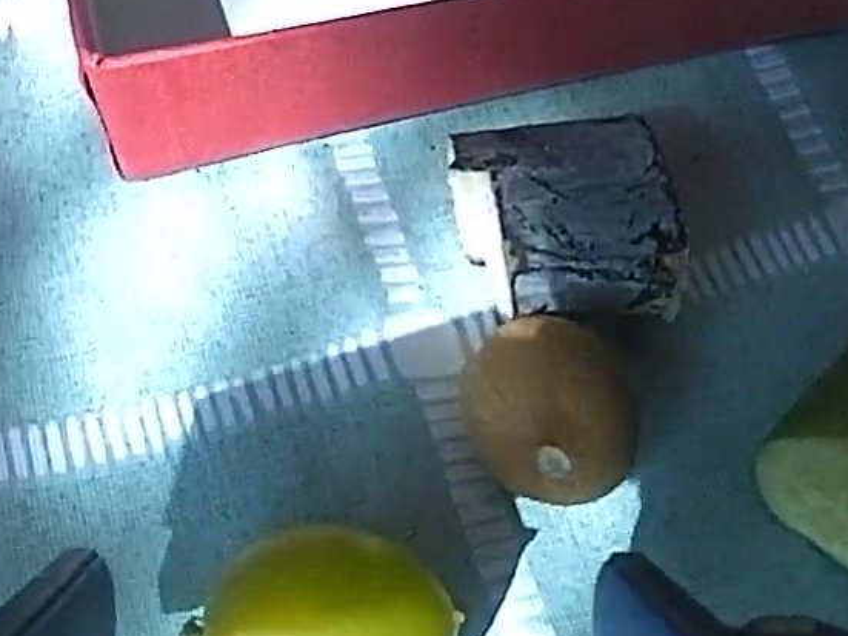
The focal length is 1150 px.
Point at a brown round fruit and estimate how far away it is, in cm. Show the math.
Position in the image: (544, 388)
Edges: (508, 322), (589, 499)
Apparent span = sqrt((589 - 508)^2 + (499 - 322)^2) = 195 px
Actual span ≈ 3.0 cm
Distance = focal length * actual span / apparent span = 1150 * 3.0 / 195 = 17.7 cm
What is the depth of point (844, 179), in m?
0.217
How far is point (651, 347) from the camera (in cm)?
19.9
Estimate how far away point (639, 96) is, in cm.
22.7
